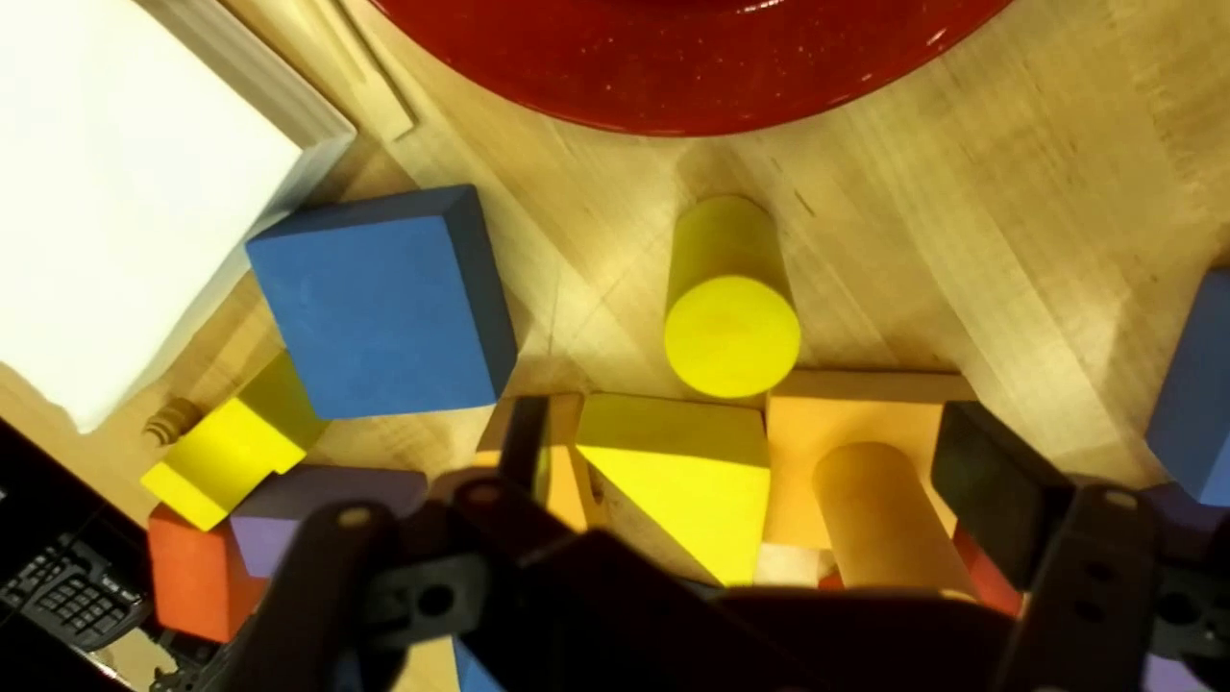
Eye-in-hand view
(1) If the arm swaps the places of the tan cylinder at pixel column 895, row 551 and the blue block at pixel column 373, row 267, which way does the tan cylinder at pixel column 895, row 551 travel in the image, right or left?
Solution: left
(2) If the yellow cylinder at pixel column 732, row 320 and the blue block at pixel column 373, row 267 swapped places, would the yellow cylinder at pixel column 732, row 320 end up farther right in the picture?
Solution: no
(3) Cutting away the image from the bottom up, is the tan cylinder at pixel column 895, row 551 gone before the yellow cylinder at pixel column 732, row 320?
Solution: yes
